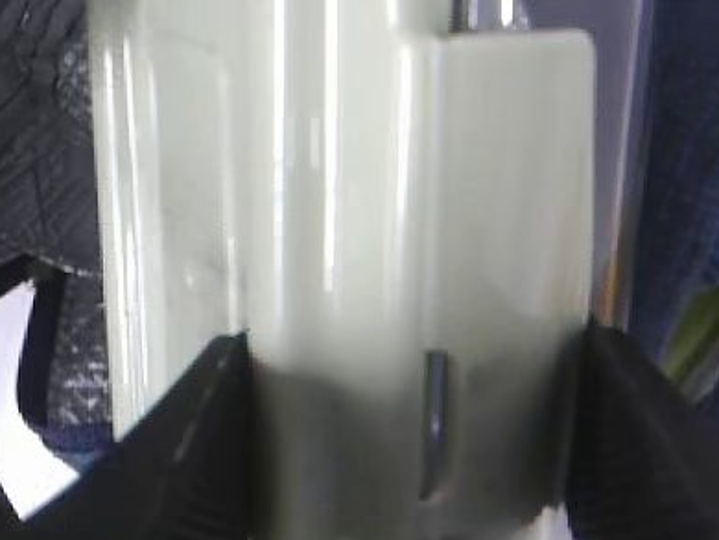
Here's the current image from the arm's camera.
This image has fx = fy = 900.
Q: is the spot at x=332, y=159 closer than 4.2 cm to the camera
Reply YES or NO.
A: NO
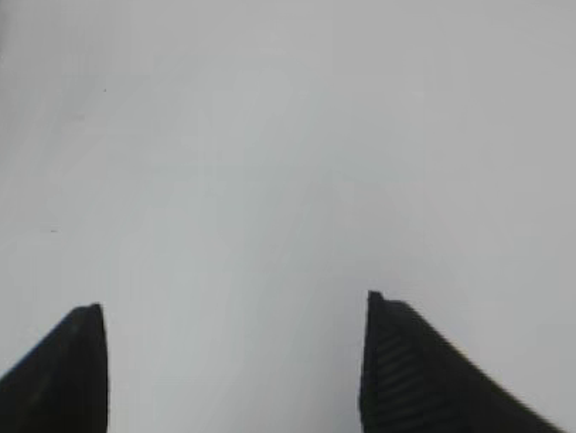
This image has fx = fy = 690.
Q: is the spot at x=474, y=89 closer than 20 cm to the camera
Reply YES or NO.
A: NO
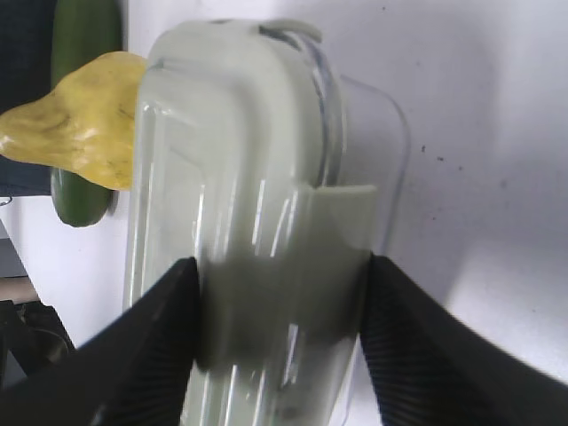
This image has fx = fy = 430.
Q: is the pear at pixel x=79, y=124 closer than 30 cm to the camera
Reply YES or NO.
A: YES
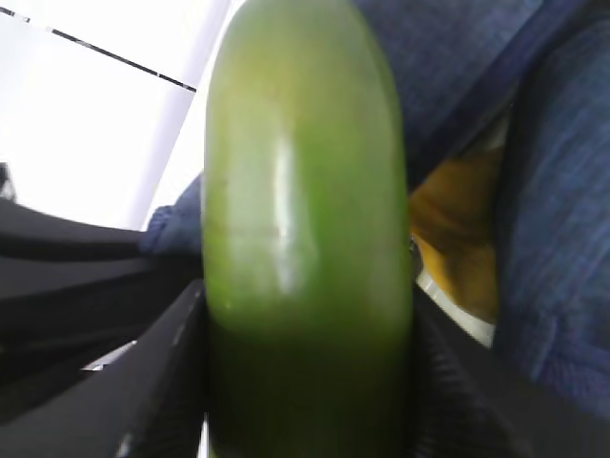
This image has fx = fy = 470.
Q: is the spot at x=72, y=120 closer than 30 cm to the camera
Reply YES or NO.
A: NO
